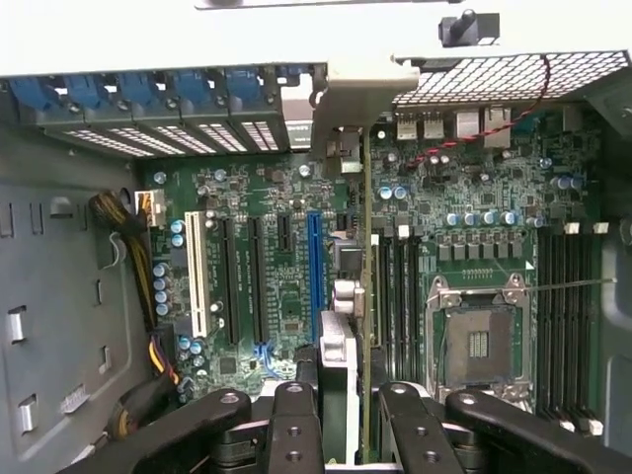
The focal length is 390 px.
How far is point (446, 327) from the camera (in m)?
0.28
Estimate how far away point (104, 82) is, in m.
0.15
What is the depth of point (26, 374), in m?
0.16
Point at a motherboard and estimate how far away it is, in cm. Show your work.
Pixel: (253, 234)
Endpoints: (154, 265), (597, 261)
Span in the image = sqrt((597 - 154)**2 + (265 - 261)**2) = 443 px
True span ~ 31.5 cm
Depth = focal length * true span / span in the image = 390 * 31.5 / 443 = 27.7 cm
